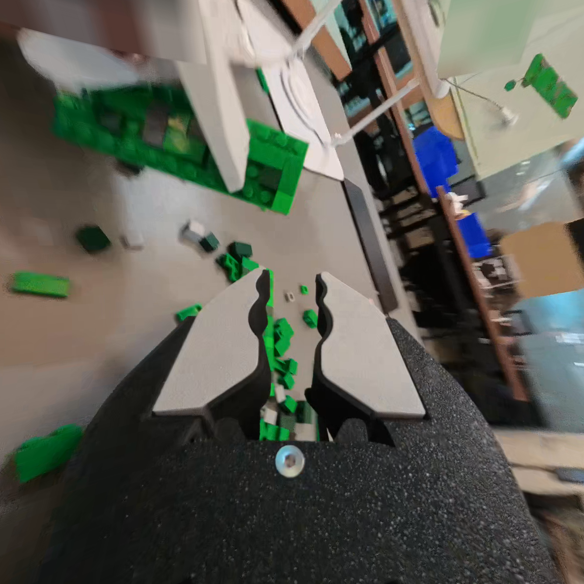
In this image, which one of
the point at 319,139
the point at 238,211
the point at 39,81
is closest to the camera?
the point at 39,81

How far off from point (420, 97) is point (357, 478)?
3.077 meters

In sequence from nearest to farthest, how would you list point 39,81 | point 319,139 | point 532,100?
1. point 39,81
2. point 532,100
3. point 319,139

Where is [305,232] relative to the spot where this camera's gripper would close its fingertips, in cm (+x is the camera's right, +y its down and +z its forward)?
(1.5, -5.8, 13.6)

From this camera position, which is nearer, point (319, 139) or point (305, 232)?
point (305, 232)

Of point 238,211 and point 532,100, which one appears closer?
point 238,211

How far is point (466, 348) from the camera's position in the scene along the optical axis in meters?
3.303

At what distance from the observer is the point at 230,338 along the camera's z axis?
8.3cm

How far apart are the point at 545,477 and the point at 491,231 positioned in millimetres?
3186

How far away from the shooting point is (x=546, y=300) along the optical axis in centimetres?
277.2

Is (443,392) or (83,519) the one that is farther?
(443,392)

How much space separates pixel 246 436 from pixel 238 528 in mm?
113

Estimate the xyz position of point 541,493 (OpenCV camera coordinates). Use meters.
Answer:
(2.230, 1.803, 2.189)

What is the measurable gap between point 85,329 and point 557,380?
13.827 feet

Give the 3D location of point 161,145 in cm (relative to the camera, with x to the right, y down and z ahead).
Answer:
(-5.2, -5.9, 9.8)

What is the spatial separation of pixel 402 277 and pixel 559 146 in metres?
2.904

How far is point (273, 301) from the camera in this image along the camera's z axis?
206 mm

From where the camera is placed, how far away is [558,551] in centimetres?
153.8

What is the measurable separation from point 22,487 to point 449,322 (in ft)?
6.454

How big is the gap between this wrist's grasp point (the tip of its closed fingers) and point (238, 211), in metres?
0.094

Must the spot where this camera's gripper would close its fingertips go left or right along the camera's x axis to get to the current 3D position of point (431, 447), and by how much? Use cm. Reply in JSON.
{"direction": "right", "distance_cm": 3.1}

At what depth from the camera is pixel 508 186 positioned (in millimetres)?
2914

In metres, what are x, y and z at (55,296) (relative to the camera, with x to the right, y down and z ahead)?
(-0.099, 0.002, 0.102)

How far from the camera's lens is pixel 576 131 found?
0.848 ft

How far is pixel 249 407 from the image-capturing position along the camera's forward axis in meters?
0.072

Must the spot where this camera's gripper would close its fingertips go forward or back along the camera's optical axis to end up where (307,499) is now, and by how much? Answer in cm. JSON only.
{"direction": "back", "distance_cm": 9.9}

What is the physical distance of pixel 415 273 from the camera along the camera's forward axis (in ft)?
5.449
